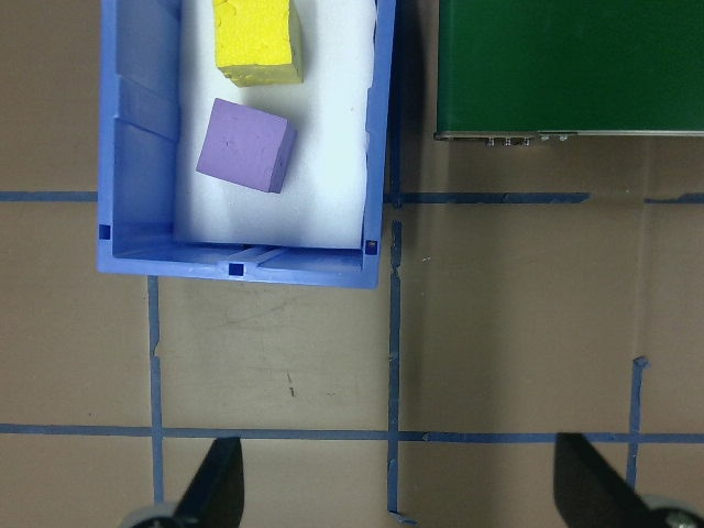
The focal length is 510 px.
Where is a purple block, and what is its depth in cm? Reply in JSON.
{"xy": [248, 145], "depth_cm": 40.8}
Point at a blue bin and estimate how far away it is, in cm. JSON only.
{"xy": [140, 127], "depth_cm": 39.8}
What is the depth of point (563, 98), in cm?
41.0
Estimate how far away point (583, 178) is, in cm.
48.3
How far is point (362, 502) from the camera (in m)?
0.527
